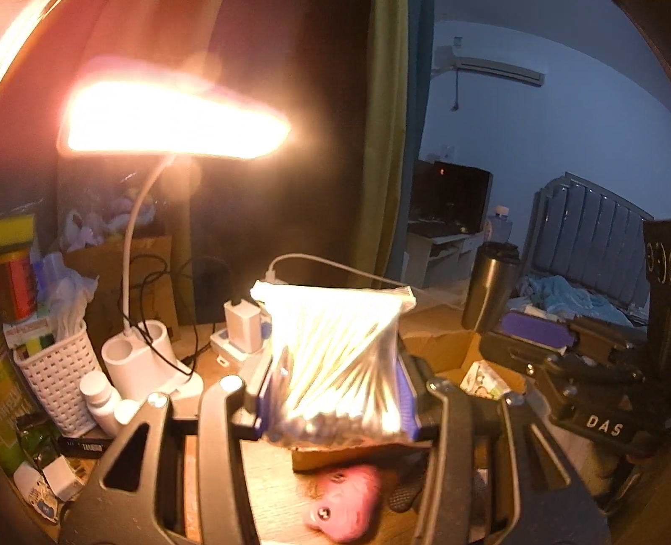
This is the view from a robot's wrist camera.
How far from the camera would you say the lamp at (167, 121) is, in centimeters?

around 8.5 cm

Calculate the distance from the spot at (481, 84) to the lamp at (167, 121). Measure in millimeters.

around 2407 mm

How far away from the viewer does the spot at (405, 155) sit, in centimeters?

around 96.7 cm

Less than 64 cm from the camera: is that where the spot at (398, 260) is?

no

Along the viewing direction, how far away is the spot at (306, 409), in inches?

around 3.1 in

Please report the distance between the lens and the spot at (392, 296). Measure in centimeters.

around 12.3 cm

